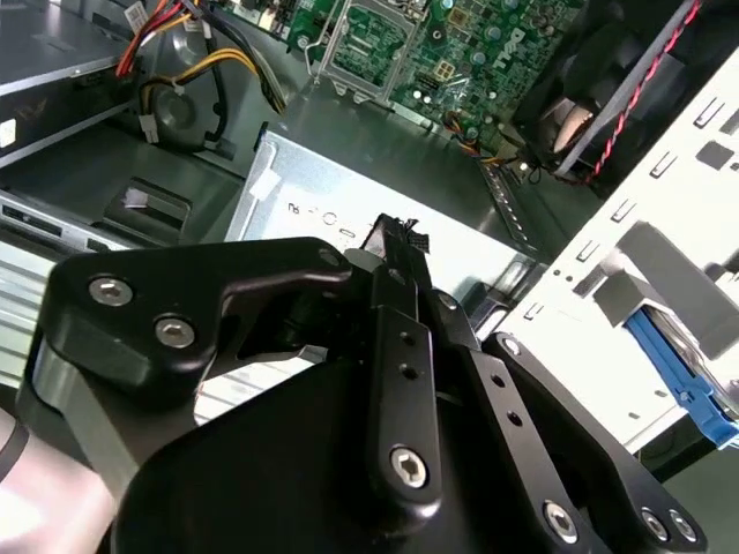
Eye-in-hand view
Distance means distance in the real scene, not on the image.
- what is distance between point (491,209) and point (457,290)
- Approx. 0.053 metres.
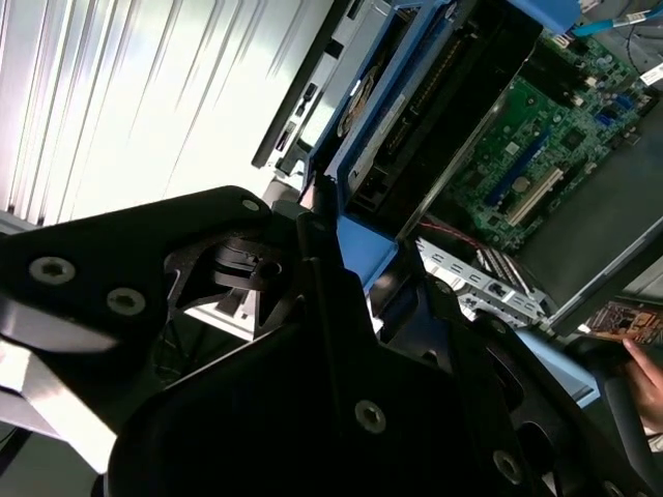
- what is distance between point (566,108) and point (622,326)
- Approx. 0.359 metres.
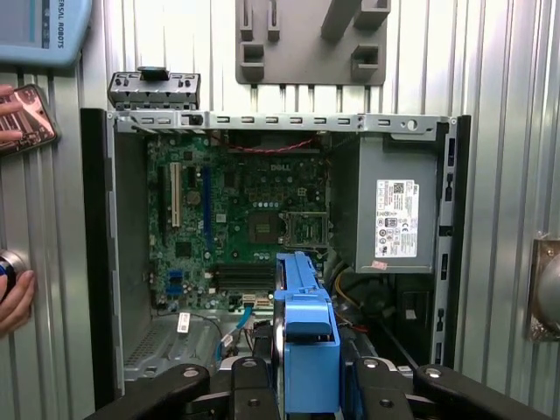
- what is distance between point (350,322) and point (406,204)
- Approx. 0.202 metres.
